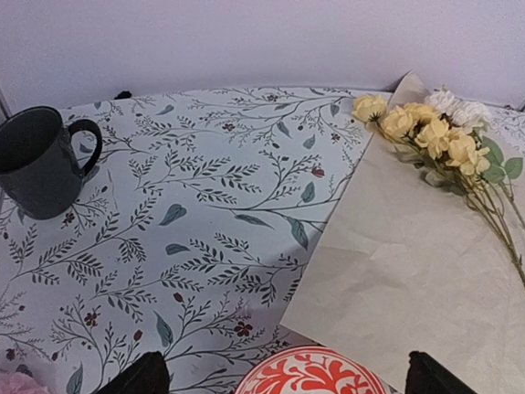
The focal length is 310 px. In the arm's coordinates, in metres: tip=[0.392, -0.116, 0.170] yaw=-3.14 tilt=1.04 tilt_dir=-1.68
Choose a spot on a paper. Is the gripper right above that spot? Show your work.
Paper: pixel (408, 273)
Spot straight below the gripper: (253, 385)
Gap right in the picture ≈ 0.164 m
Gap up in the picture ≈ 0.113 m
Picture right, in the arm's axes = (cos(yaw), sin(yaw)) = (cos(-3.14), sin(-3.14)) = (-1.000, -0.002)
Picture up, in the arm's axes = (-sin(yaw), cos(yaw)) = (0.002, -1.000)
Move = gap right * picture right + gap up * picture up = 0.164 * (-1.000, -0.002) + 0.113 * (0.002, -1.000) = (-0.164, -0.113) m
Target = tip + move = (0.392, -0.116) + (-0.164, -0.113) = (0.228, -0.229) m
Length of the move = sqrt((-0.164)^2 + (-0.113)^2) = 0.199 m
Lined up (within 0.02 m)? 0.199 >= 0.02, so no
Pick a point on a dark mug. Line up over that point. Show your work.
Dark mug: pixel (38, 173)
Spot straight below the gripper: (253, 385)
Gap right in the picture ≈ -0.206 m
Gap up in the picture ≈ 0.140 m
Picture right, in the arm's axes = (cos(yaw), sin(yaw)) = (cos(-3.14), sin(-3.14)) = (-1.000, -0.002)
Picture up, in the arm's axes = (-sin(yaw), cos(yaw)) = (0.002, -1.000)
Move = gap right * picture right + gap up * picture up = -0.206 * (-1.000, -0.002) + 0.140 * (0.002, -1.000) = (0.206, -0.140) m
Target = tip + move = (0.392, -0.116) + (0.206, -0.140) = (0.598, -0.256) m
Length of the move = sqrt(0.206^2 + (-0.140)^2) = 0.249 m
Lined up before the move (within 0.02 m)? 0.249 >= 0.02, so no
